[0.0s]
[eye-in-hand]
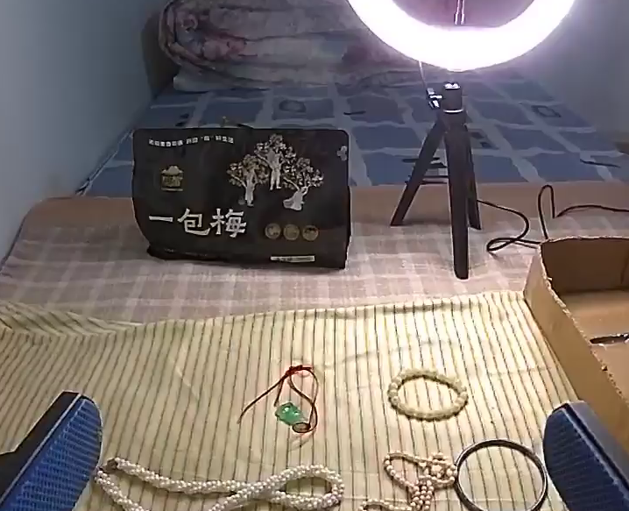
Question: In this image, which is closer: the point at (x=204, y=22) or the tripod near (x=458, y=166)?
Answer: tripod near (x=458, y=166)

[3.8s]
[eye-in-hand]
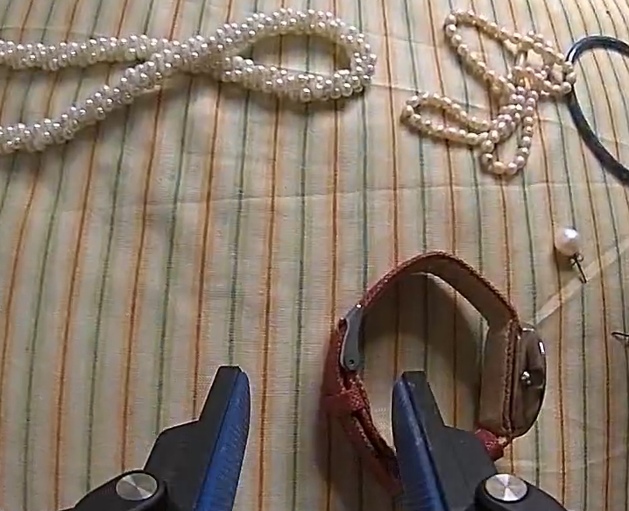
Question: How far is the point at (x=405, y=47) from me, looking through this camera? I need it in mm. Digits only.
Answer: 178

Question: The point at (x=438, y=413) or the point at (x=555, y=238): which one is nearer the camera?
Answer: point at (x=438, y=413)

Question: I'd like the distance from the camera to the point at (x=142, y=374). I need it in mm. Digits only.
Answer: 136

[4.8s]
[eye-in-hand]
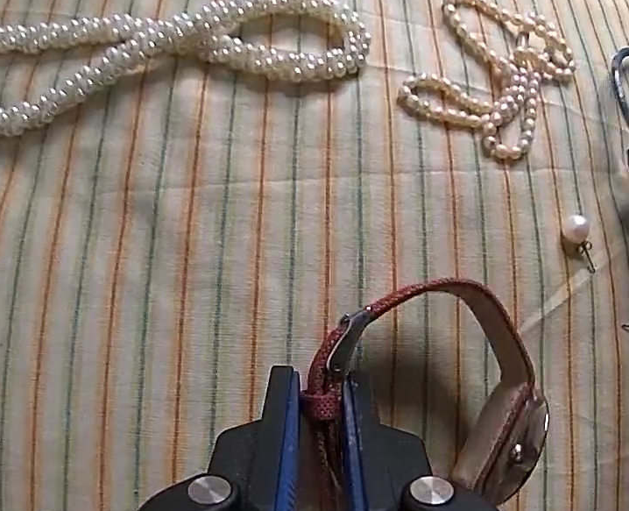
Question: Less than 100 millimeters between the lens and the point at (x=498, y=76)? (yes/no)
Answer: No.

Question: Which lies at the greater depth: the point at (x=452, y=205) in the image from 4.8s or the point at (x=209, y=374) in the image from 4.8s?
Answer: point at (x=452, y=205) in the image from 4.8s

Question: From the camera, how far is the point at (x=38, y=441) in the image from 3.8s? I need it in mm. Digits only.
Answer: 126

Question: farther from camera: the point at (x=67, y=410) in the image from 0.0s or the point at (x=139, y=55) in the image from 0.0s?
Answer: point at (x=139, y=55) in the image from 0.0s

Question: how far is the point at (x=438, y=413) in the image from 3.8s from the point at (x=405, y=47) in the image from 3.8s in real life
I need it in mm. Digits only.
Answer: 131

